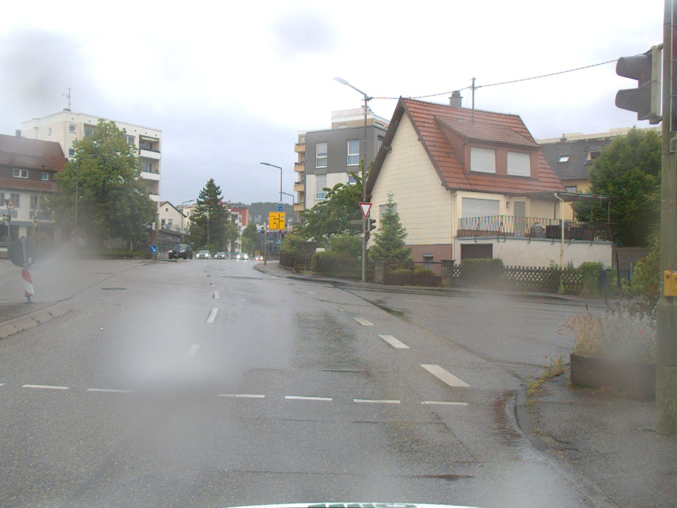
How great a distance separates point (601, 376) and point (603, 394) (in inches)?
7.5

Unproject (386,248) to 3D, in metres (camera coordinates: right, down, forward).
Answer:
(2.28, -0.27, 32.30)

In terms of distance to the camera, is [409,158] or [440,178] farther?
[409,158]

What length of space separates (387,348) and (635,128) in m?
35.9

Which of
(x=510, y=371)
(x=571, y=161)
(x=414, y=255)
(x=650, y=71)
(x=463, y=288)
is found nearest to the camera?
(x=650, y=71)

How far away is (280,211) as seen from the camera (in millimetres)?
62301

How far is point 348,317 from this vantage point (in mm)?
15144

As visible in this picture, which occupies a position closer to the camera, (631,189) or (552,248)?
(552,248)

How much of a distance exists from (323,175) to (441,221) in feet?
106

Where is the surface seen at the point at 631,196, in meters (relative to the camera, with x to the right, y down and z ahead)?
(16.86, -3.14, 39.64)

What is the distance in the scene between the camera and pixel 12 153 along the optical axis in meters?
76.8

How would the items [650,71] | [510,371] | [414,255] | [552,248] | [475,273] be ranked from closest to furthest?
[650,71], [510,371], [475,273], [552,248], [414,255]

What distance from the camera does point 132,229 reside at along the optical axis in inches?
2928

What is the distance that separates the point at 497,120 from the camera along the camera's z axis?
38.7m

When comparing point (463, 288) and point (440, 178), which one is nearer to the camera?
point (463, 288)

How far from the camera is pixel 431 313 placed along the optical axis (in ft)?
54.0

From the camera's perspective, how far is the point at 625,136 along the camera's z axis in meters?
40.9

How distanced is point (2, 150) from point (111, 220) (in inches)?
588

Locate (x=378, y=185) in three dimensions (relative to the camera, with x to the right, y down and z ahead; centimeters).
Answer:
(227, -366, 3841)

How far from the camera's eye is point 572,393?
7078mm

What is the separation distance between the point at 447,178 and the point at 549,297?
996 centimetres

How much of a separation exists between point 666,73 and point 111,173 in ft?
233

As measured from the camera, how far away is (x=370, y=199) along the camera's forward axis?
3928cm
